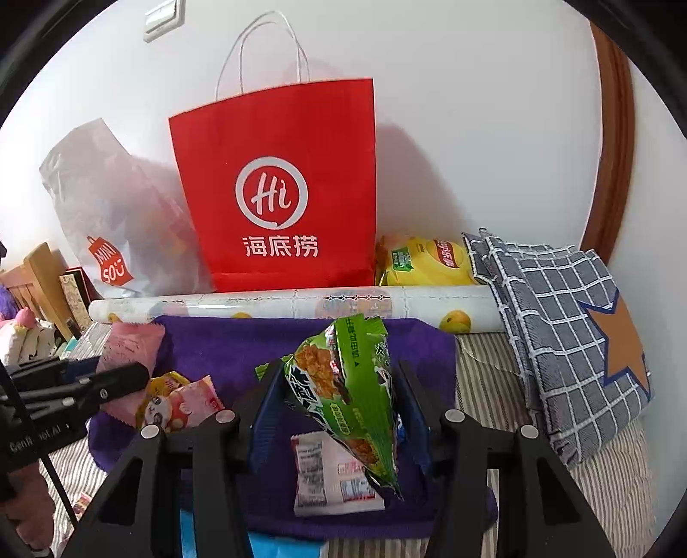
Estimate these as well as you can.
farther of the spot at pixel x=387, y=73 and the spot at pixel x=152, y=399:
The spot at pixel x=387, y=73.
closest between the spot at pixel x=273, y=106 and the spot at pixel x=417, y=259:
The spot at pixel x=273, y=106.
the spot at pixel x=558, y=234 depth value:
36.8 cm.
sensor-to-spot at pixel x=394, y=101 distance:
28.5 cm.
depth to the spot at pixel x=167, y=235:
30.6 cm.
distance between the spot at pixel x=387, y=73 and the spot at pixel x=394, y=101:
4.6 cm.
